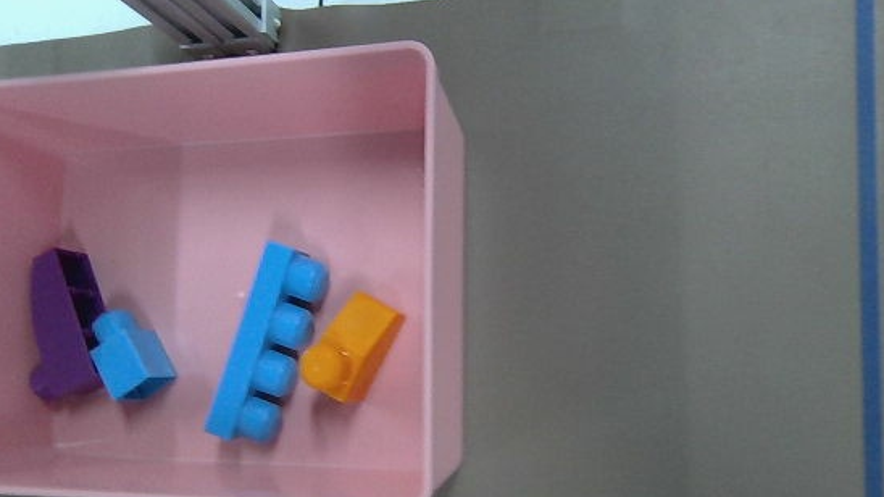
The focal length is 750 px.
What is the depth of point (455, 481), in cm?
46.2
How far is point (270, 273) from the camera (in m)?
0.46
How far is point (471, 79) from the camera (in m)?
0.47
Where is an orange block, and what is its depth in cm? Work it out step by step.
Position in the image: (341, 363)
Endpoints: (324, 393), (374, 297)
Span in pixels = √((374 − 324)² + (393 − 297)²) = 108 px
Physical span ≈ 6.5 cm
Depth = focal length × physical span / span in pixels = 750 × 6.5 / 108 = 45.1 cm
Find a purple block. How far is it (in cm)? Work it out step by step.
Position in the image: (65, 292)
Endpoints: (66, 394), (69, 251)
Span in pixels = √((69 − 66)² + (394 − 251)²) = 143 px
Physical span ≈ 9.7 cm
Depth = focal length × physical span / span in pixels = 750 × 9.7 / 143 = 50.9 cm
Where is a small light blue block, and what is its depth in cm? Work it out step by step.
Position in the image: (129, 357)
Endpoints: (106, 312), (148, 396)
Span in pixels = √((148 − 106)² + (396 − 312)²) = 94 px
Physical span ≈ 6.2 cm
Depth = focal length × physical span / span in pixels = 750 × 6.2 / 94 = 49.5 cm
